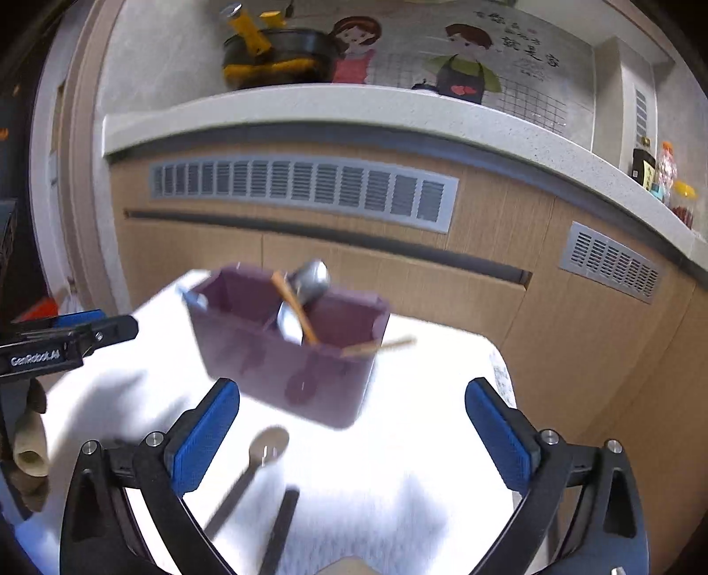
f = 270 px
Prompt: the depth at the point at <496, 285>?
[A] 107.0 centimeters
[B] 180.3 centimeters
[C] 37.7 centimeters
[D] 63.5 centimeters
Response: C

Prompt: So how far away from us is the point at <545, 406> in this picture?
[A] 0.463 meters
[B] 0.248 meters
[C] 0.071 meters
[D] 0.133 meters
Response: A

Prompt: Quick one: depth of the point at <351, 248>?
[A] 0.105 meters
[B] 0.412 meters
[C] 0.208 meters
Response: B

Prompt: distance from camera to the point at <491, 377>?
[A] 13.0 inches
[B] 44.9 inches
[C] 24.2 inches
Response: A

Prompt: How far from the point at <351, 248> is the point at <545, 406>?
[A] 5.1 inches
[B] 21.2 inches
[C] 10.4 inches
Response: B

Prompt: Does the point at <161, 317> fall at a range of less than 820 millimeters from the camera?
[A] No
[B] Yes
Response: B

